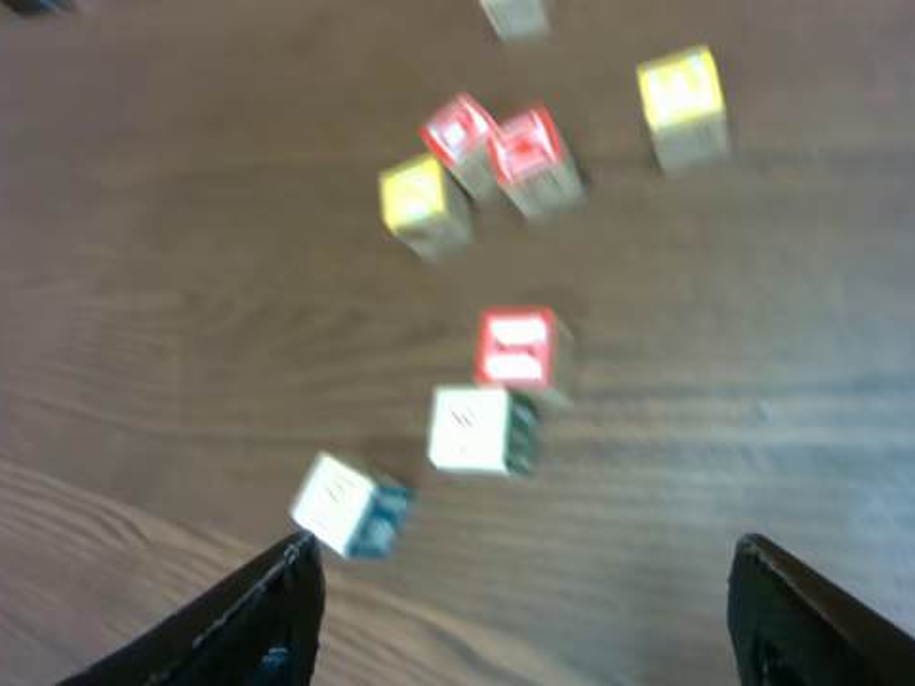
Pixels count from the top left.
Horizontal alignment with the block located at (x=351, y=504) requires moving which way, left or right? It's left for the block located at (x=351, y=504).
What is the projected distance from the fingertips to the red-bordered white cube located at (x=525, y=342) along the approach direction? About 14 centimeters along the axis.
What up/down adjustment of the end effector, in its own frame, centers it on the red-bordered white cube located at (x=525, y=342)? You'd move 3 centimeters down.
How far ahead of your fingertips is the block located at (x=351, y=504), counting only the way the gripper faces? I'd say 12 centimeters.
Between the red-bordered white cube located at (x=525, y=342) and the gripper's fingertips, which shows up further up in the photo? The red-bordered white cube located at (x=525, y=342) is further up in the photo.
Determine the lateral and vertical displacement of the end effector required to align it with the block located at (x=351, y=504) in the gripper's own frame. The gripper should go 7 centimeters left and 9 centimeters down.
